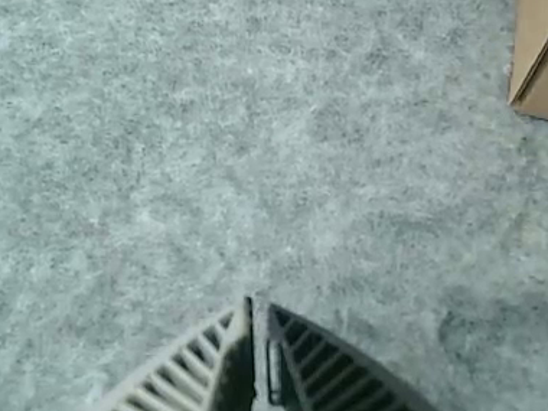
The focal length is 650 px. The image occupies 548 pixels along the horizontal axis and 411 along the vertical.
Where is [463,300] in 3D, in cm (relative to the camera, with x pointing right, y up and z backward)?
(5.3, -2.7, -17.7)

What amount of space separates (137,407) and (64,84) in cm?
14.3

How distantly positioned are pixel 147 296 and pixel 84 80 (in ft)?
0.26

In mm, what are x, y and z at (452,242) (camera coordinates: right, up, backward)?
(52, -11, -186)

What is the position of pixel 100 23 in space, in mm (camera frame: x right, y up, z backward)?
(-58, 61, -226)

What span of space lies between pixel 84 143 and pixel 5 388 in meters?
0.07

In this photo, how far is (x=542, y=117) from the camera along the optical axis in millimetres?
206

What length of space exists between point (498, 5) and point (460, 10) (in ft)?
0.05

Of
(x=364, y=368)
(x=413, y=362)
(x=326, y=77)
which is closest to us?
(x=364, y=368)

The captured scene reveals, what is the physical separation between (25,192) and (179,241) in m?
0.05

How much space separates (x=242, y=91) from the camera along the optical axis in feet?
0.70

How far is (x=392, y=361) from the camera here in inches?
6.63

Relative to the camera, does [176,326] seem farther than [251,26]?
No

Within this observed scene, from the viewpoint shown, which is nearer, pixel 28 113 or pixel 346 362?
pixel 346 362

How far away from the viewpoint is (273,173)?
197 mm

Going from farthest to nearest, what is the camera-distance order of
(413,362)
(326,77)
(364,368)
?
(326,77)
(413,362)
(364,368)

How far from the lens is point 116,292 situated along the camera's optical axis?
178 millimetres

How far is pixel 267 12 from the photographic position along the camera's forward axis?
0.754ft

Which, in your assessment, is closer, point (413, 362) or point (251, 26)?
point (413, 362)

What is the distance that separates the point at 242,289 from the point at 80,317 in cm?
4.3

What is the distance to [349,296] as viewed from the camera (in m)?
0.18

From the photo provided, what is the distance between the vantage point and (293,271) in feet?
0.59

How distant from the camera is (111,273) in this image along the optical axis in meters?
0.18
